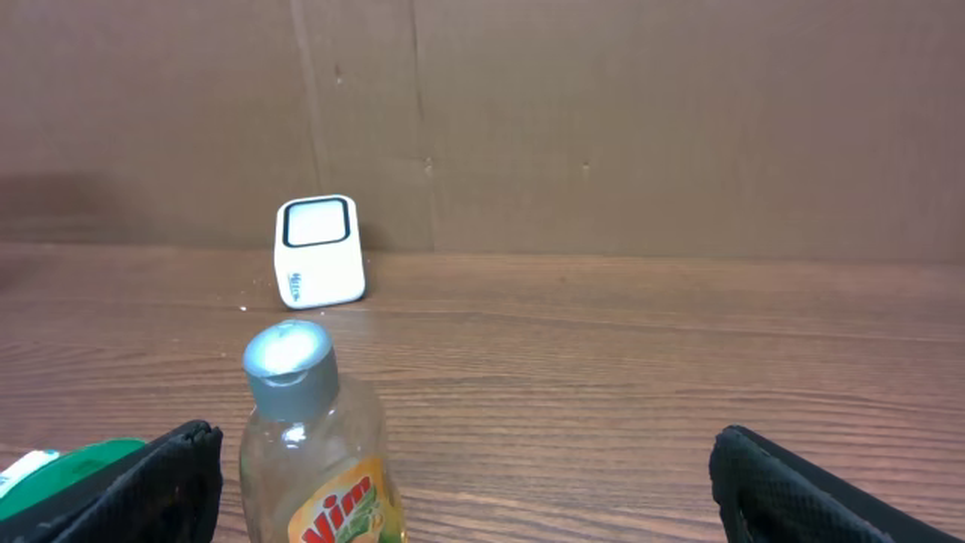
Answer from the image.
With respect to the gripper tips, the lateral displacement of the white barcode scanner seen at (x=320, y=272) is 17 cm left.
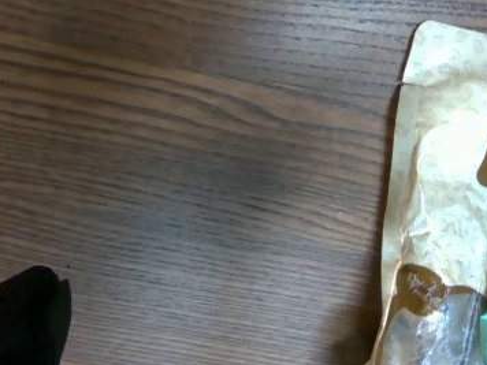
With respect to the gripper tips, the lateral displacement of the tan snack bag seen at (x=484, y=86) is 9 cm right.
